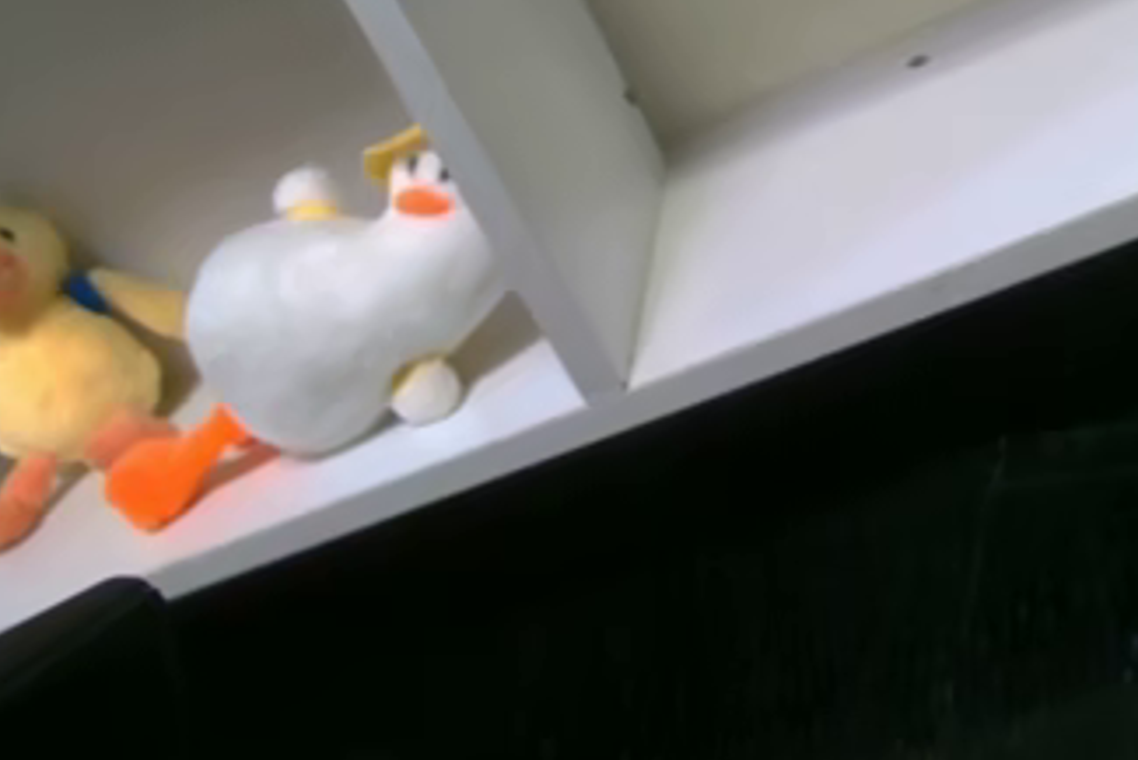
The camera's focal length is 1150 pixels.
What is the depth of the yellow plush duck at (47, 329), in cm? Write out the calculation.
Real size ≈ 11.5 cm
Edges: (39, 515), (52, 225)
Apparent size = √((52 - 39)² + (515 - 225)²) = 290 px
Distance = focal length × real size / apparent size = 1150 × 11.5 / 290 = 45.6 cm
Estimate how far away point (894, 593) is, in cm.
34.0
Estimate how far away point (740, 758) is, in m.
0.31
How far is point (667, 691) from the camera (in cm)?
34.4
